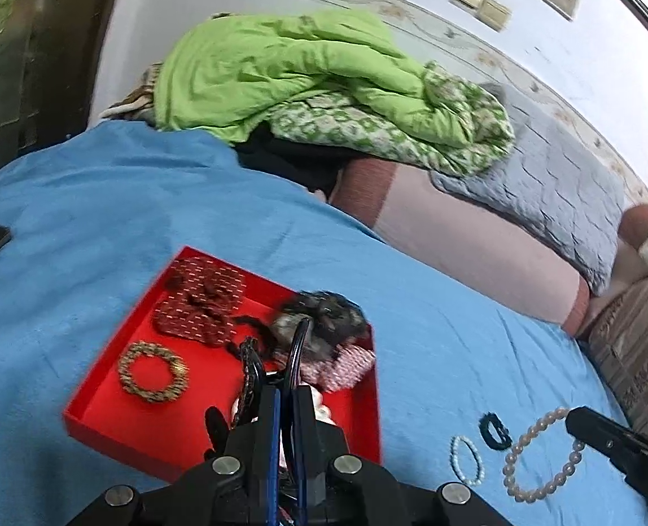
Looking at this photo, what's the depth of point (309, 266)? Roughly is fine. About 0.51 meters from the camera.
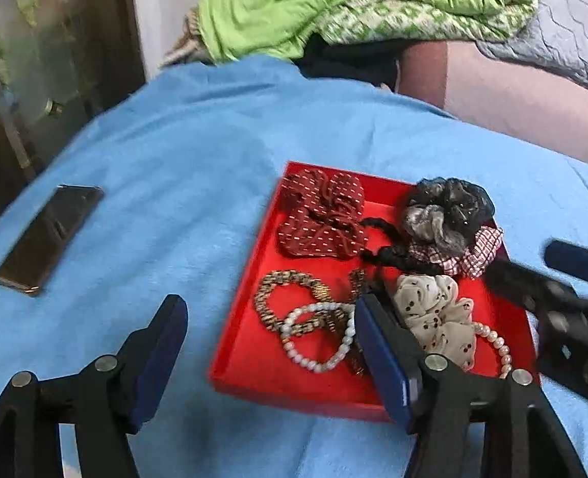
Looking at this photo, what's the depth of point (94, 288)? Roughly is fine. About 0.23 meters from the camera.
